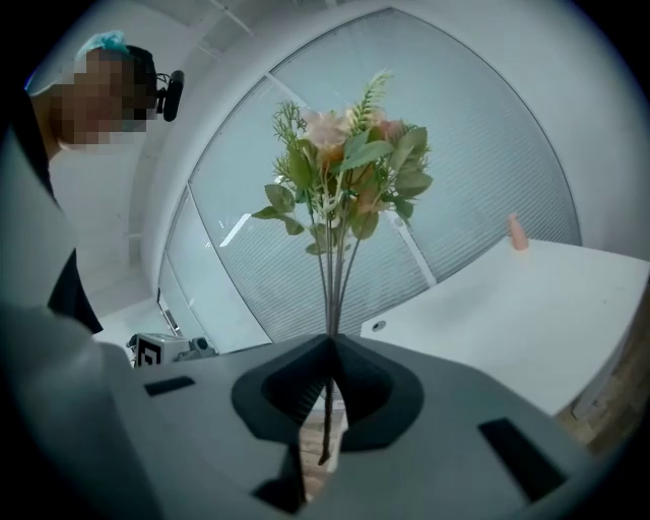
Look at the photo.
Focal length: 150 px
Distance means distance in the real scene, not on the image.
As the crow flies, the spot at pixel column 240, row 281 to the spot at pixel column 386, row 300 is 0.94 metres.
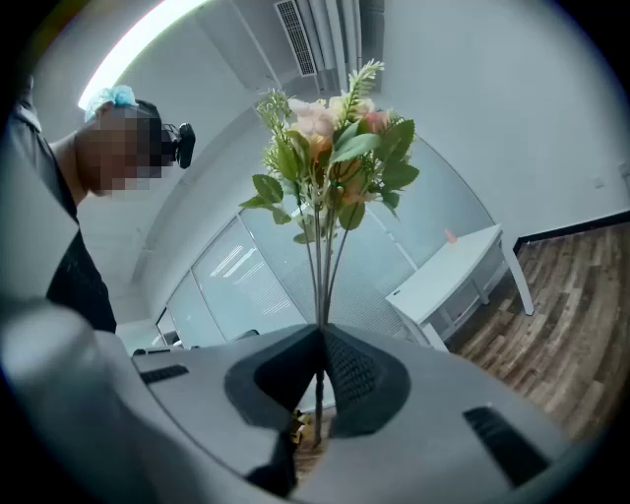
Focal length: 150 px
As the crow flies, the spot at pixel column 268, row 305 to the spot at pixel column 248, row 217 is 0.97 metres.
